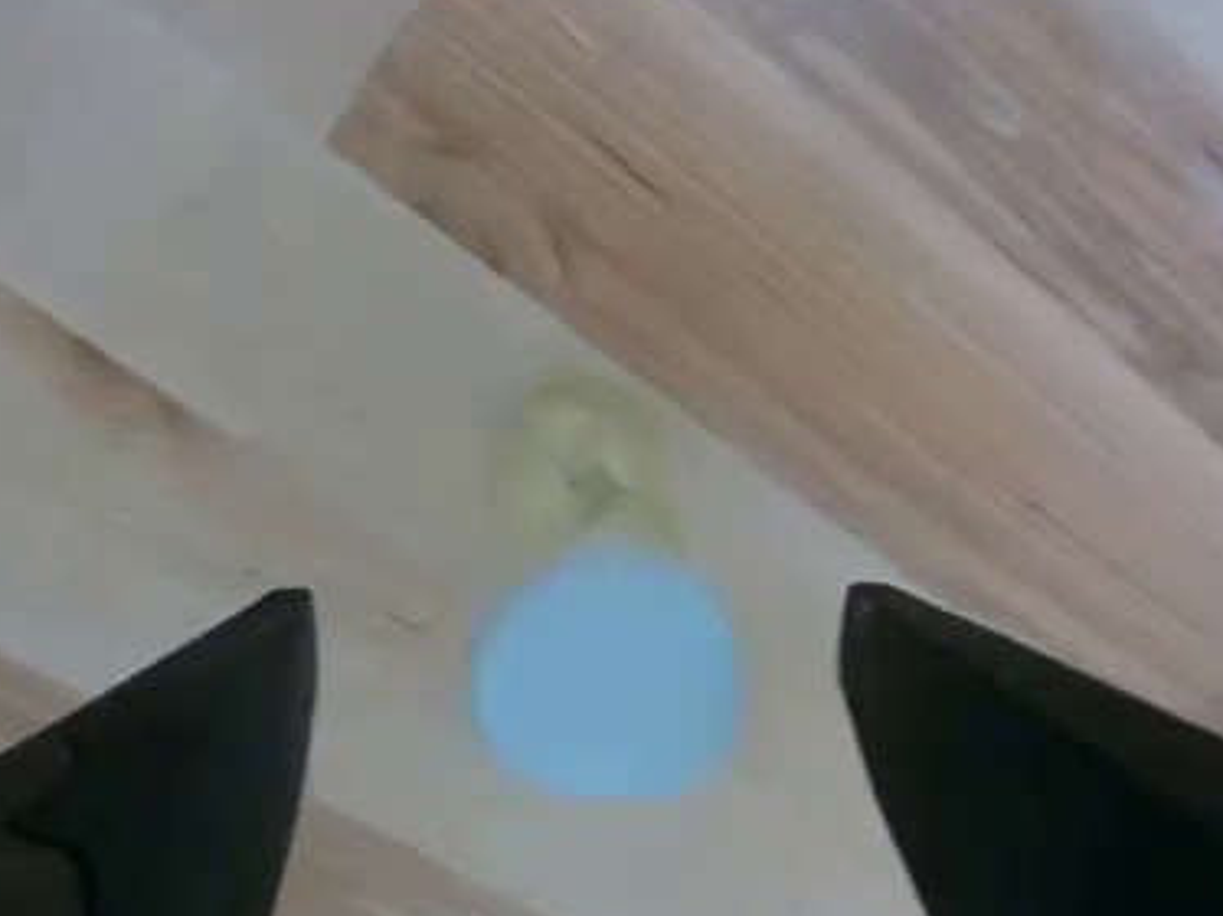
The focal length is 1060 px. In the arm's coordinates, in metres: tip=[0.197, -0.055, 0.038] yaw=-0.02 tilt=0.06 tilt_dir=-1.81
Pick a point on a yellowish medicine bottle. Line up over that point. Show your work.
Yellowish medicine bottle: pixel (609, 669)
Going straight down, the gripper lands at: (578, 637)
Error right in the image ≈ 0.003 m
Error up in the image ≈ 0.003 m
Image right, in the arm's axes = (cos(yaw), sin(yaw)) = (cos(-0.02), sin(-0.02)) = (1.000, -0.020)
Image up, in the arm's axes = (-sin(yaw), cos(yaw)) = (0.020, 1.000)
Move = error right * image right + error up * image up = 0.003 * (1.000, -0.020) + 0.003 * (0.020, 1.000) = (0.003, 0.003) m
Goal = tip + move = (0.197, -0.055) + (0.003, 0.003) = (0.200, -0.052) m
Distance to move = sqrt(0.003^2 + 0.003^2) = 0.004 m
Lined up already (within 0.02 m)? 0.004 < 0.02, so yes
